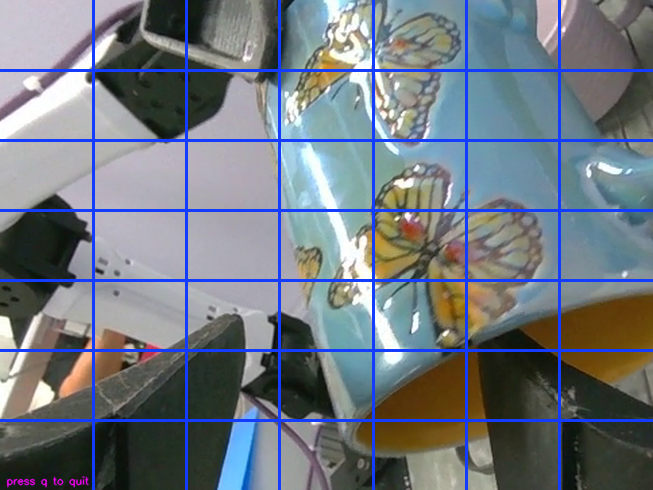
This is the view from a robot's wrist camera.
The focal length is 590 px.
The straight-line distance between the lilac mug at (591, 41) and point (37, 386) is 106.0 centimeters.
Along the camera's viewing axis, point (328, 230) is 12.9 centimeters out.
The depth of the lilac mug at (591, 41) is 42.9 centimeters.
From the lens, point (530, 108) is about 12.0 centimeters away.
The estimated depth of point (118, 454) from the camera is 8.1 centimeters.
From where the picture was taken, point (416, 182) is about 11.8 centimeters away.
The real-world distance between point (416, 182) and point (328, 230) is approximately 2.3 centimeters.
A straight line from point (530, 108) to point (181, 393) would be 8.9 centimeters long.
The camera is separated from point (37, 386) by 109.4 centimeters.
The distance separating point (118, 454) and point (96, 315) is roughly 47.2 centimeters.
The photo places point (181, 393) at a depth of 10.5 centimeters.
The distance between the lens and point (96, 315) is 52.1 centimeters.
